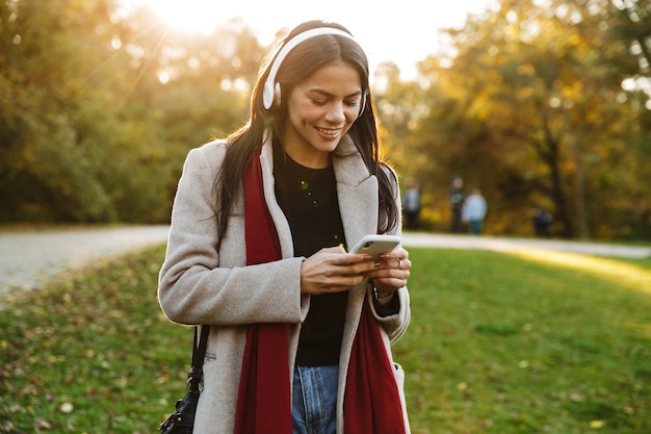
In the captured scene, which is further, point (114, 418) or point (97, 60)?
point (97, 60)

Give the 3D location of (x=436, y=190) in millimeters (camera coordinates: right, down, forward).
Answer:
(5863, -1376, 34438)

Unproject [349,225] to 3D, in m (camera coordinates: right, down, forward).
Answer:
(0.08, 0.03, 2.17)

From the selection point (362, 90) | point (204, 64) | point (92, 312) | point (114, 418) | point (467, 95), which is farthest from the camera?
point (204, 64)

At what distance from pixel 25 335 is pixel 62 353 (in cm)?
66

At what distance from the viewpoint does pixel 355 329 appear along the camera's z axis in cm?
207

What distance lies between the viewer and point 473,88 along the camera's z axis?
27109 mm

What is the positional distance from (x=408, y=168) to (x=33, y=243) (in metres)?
25.0

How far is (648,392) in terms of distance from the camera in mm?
6801

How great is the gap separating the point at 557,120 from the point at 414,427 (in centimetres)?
2594

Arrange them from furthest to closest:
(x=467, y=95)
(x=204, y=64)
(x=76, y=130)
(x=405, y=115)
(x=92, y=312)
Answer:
(x=405, y=115) → (x=204, y=64) → (x=467, y=95) → (x=76, y=130) → (x=92, y=312)

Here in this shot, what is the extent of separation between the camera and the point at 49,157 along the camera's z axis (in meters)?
19.7

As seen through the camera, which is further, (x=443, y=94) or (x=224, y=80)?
(x=224, y=80)

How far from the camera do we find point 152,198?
28.9 m

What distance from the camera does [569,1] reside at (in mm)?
8438

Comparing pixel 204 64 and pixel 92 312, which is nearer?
pixel 92 312

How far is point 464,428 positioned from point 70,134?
15028 mm

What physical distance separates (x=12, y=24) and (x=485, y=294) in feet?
28.4

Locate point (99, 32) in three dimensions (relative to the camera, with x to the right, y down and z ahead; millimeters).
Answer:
(-5807, -4726, 16703)

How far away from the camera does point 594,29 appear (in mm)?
10969

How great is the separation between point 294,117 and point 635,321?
8.84 metres

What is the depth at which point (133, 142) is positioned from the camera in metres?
26.6

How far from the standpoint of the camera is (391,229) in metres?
2.28
